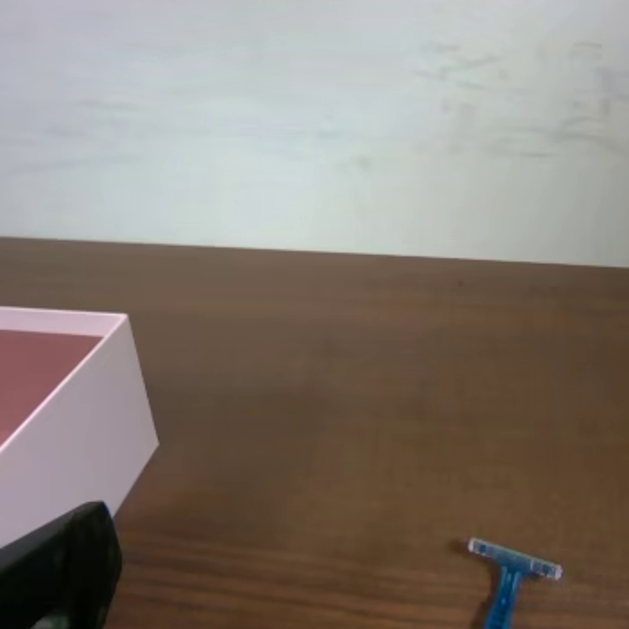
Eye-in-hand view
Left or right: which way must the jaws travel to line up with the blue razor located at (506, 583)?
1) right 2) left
1) right
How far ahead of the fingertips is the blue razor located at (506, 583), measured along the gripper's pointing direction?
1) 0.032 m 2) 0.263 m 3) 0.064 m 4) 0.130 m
4) 0.130 m
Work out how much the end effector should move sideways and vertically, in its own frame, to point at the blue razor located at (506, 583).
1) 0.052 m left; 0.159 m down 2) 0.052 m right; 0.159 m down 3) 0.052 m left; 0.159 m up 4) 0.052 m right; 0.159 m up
2) 0.052 m right; 0.159 m down
